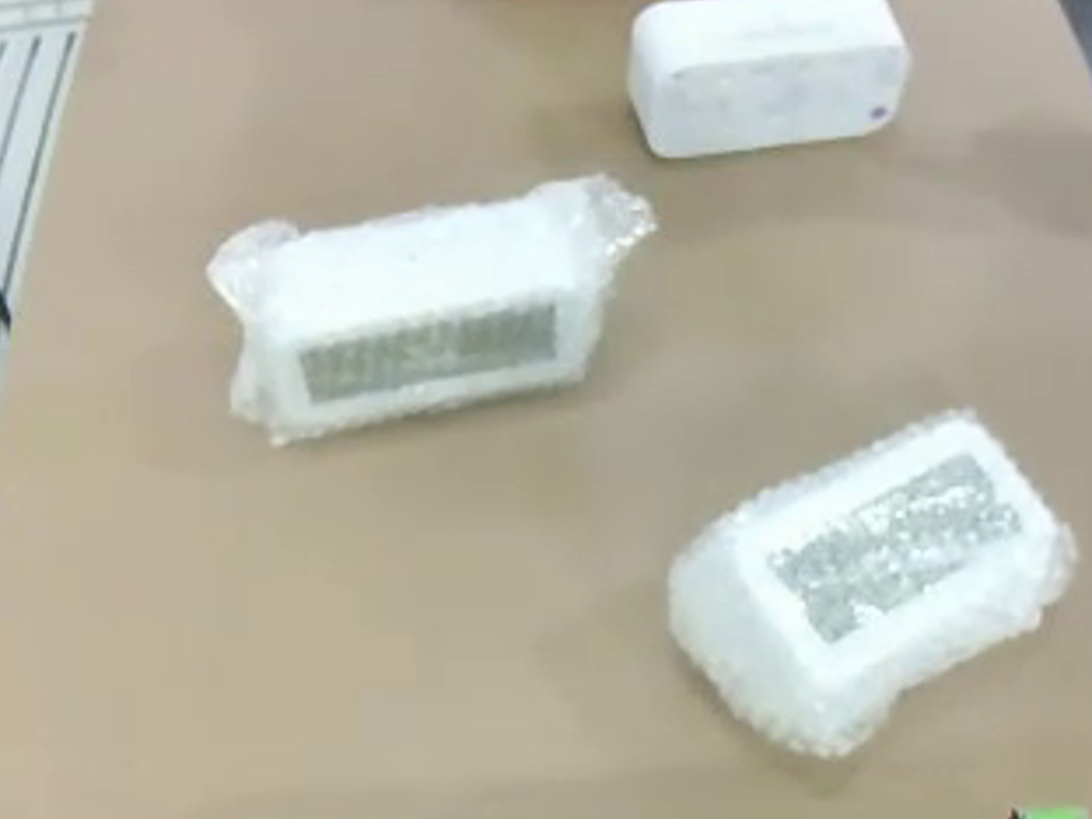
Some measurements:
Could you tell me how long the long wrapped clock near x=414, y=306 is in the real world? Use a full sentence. Lengthwise, the long wrapped clock near x=414, y=306 comes in at around 152 mm.
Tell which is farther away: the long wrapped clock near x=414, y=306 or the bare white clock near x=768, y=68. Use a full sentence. Out of the long wrapped clock near x=414, y=306 and the bare white clock near x=768, y=68, the one further from the camera is the bare white clock.
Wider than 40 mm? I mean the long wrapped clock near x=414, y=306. yep
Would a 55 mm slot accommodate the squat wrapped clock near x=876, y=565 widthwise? nope
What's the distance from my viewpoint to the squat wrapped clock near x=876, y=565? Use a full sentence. From the viewpoint of this photo, the squat wrapped clock near x=876, y=565 is 468 mm away.
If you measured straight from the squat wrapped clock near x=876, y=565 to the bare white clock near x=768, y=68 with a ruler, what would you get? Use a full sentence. The distance of the squat wrapped clock near x=876, y=565 from the bare white clock near x=768, y=68 is about 267 mm.
